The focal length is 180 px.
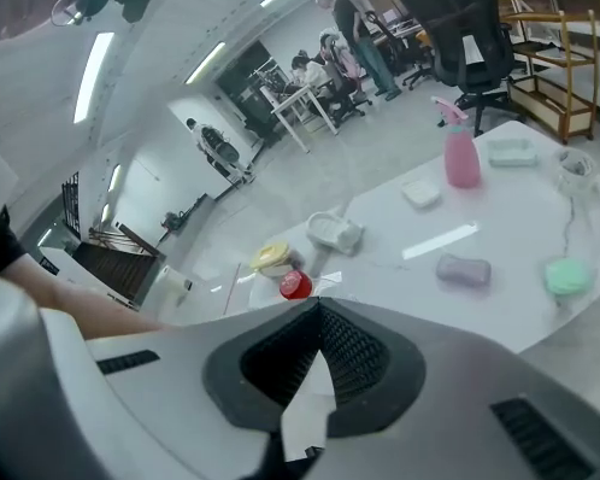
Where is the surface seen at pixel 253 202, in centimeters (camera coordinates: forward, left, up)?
(258.2, 68.2, 54.0)

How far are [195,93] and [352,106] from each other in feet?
12.728

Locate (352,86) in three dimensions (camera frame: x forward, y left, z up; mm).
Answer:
(1832, -664, 2038)

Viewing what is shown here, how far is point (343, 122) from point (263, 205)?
170.5 centimetres

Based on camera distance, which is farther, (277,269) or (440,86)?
(440,86)

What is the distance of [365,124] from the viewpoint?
1793 millimetres

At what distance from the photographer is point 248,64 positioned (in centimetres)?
327.2

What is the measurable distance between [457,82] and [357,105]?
1.953 meters

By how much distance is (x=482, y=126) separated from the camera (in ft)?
2.350

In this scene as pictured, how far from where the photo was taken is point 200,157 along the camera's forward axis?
137.56 inches

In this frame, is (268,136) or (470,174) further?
(268,136)

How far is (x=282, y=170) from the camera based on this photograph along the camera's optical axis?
8.542ft

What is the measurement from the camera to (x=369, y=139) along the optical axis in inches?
61.27

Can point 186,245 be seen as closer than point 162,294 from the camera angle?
No

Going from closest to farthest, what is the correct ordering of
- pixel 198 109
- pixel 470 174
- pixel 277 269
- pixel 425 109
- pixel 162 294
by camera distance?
pixel 470 174 < pixel 277 269 < pixel 425 109 < pixel 162 294 < pixel 198 109

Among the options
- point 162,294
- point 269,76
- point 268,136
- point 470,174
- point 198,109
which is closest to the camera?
point 470,174

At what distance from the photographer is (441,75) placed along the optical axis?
601 mm

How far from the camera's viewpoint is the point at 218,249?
7.875 ft

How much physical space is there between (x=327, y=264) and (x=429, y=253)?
25.1 centimetres

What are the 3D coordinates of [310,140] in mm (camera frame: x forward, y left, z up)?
(2672, -143, 1613)

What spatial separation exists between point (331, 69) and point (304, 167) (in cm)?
135.2

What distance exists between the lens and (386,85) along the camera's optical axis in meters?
1.838

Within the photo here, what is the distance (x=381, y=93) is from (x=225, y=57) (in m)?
3.902
